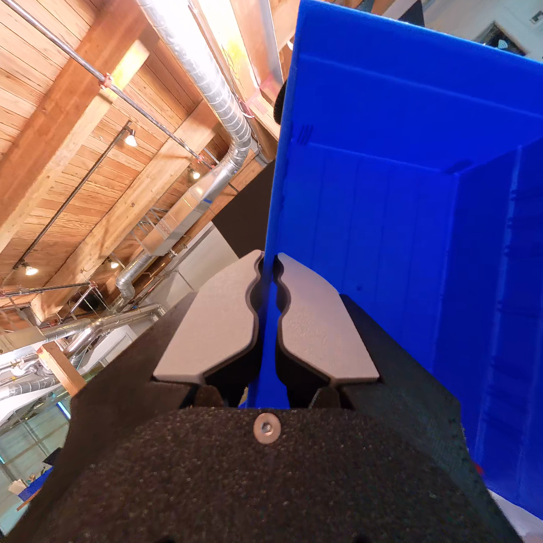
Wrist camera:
Is it the spot at x=91, y=540 or the spot at x=161, y=209 that's closer to the camera?
The spot at x=91, y=540.

Out of the spot at x=206, y=49 and the spot at x=503, y=194, which one is the farther away?
The spot at x=206, y=49.

how far away is the spot at x=305, y=256 from the camera in this shot
(in m)
0.22 m.

Of the spot at x=140, y=127 and the spot at x=254, y=48, which one is farther from the camera?
The spot at x=140, y=127.

